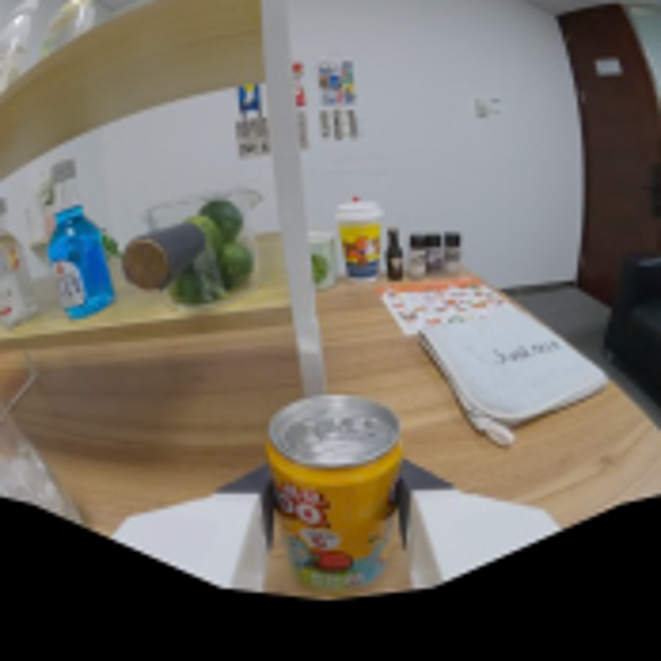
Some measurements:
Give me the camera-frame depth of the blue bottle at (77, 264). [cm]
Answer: about 15 cm
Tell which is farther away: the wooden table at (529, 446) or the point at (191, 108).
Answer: the point at (191, 108)
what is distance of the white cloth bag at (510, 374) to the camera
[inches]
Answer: about 12 in
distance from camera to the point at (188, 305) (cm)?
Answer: about 16 cm
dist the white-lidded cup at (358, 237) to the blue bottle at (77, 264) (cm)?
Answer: about 48 cm
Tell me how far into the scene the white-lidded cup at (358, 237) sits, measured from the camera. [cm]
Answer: about 57 cm
